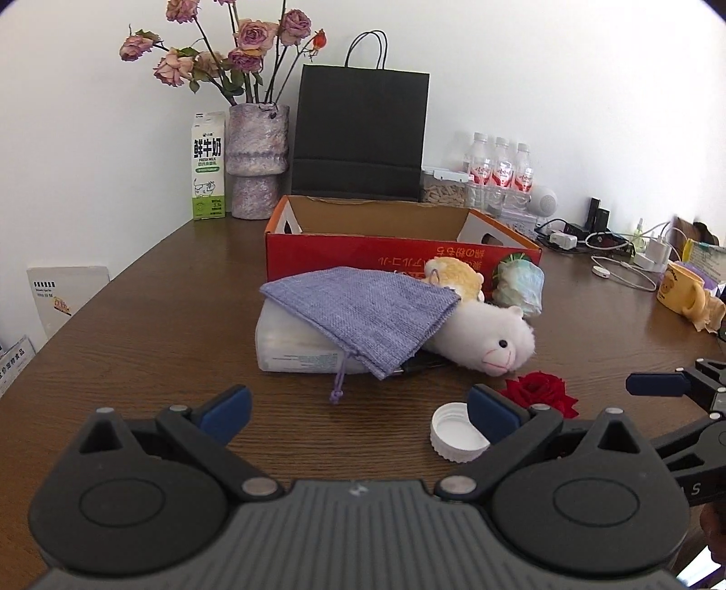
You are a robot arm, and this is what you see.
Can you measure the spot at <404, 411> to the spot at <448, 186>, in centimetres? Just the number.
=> 55.5
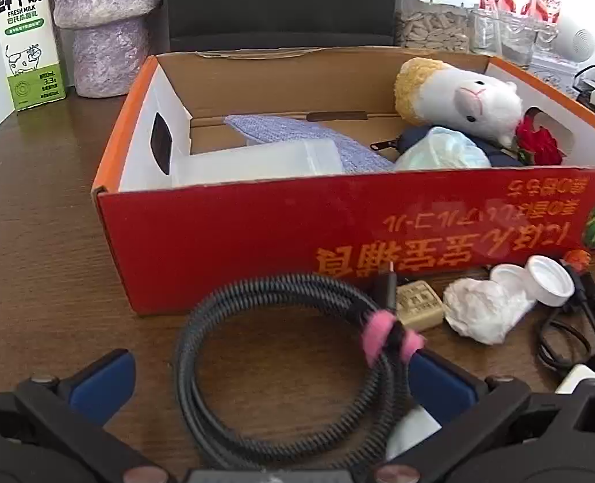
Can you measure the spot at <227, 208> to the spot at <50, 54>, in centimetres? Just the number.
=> 43.5
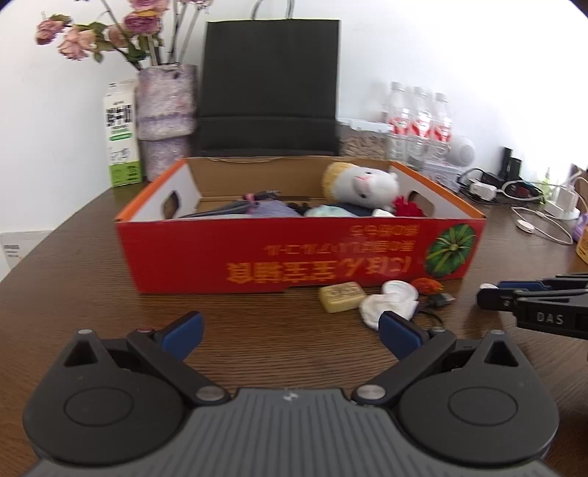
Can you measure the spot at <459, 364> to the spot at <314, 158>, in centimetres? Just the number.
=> 36.2
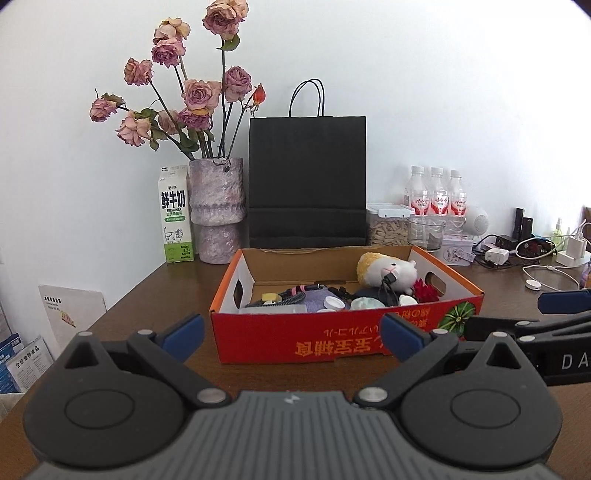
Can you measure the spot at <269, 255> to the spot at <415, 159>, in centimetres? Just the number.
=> 47.2
